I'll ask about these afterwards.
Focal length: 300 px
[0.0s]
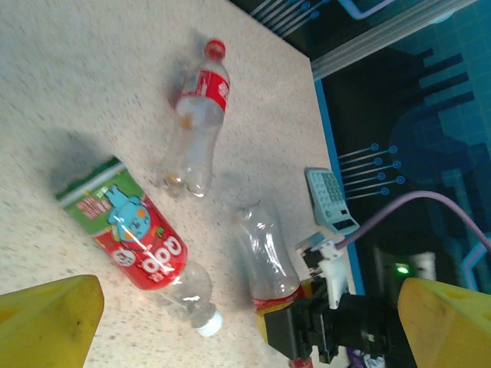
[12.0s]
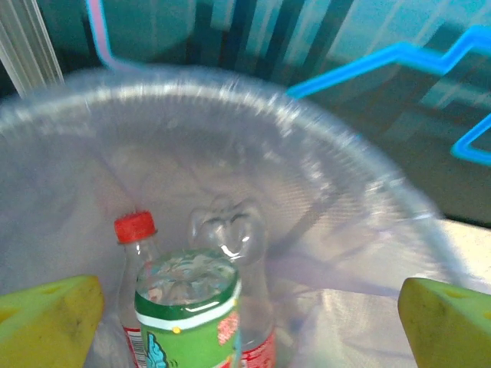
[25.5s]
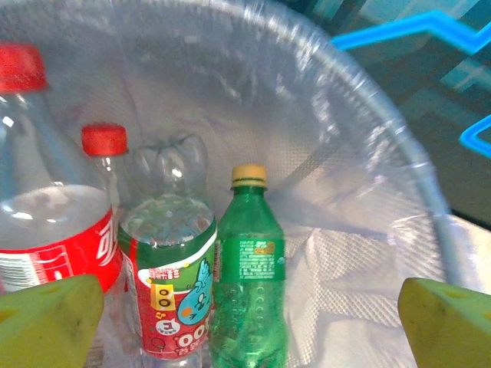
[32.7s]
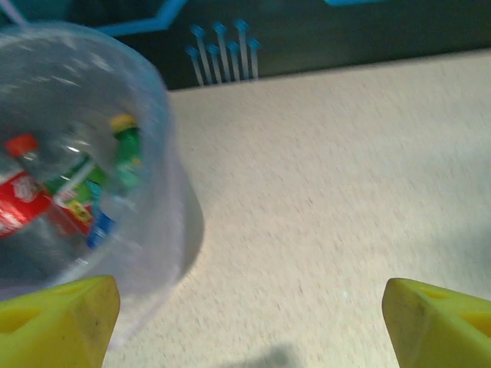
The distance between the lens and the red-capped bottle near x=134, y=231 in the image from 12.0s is 0.230 metres.
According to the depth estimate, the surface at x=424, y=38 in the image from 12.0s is 0.293 metres from the camera.
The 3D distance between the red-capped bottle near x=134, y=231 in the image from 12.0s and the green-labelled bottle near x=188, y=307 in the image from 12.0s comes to 0.097 metres.
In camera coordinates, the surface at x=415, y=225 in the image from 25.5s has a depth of 0.157 metres.
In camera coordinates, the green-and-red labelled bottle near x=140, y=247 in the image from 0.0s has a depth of 0.258 metres.
